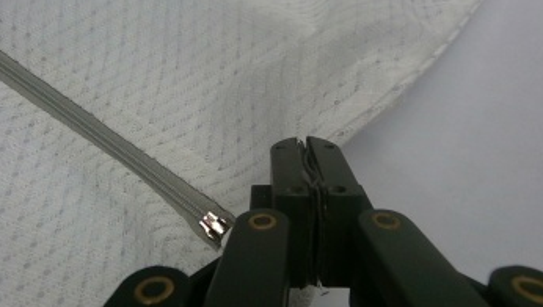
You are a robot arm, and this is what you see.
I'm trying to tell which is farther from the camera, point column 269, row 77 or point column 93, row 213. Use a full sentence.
Comparing how far point column 269, row 77 and point column 93, row 213 are from the camera, the farther is point column 269, row 77.
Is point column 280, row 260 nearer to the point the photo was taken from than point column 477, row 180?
yes
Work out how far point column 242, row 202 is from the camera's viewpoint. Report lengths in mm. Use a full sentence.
The depth at point column 242, row 202 is 133 millimeters.
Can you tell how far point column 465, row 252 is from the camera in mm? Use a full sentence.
The distance between the lens and point column 465, row 252 is 144 millimeters.
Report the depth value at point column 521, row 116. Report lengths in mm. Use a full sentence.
The depth of point column 521, row 116 is 170 millimeters.
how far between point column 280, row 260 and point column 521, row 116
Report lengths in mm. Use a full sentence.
Measured in 3D, the distance from point column 280, row 260 to point column 521, row 116 is 170 millimeters.
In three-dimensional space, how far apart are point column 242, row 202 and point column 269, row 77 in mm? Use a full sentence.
The Euclidean distance from point column 242, row 202 to point column 269, row 77 measures 63 millimeters.
